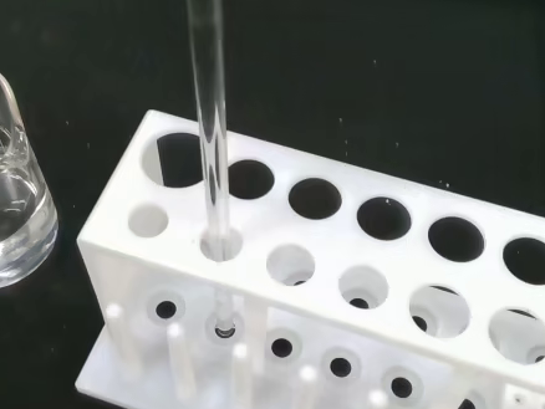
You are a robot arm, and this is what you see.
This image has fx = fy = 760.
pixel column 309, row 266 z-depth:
11.7 inches
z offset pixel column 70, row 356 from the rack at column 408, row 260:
2.7 inches
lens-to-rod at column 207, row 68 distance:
7.4 inches
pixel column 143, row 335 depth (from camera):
14.1 inches
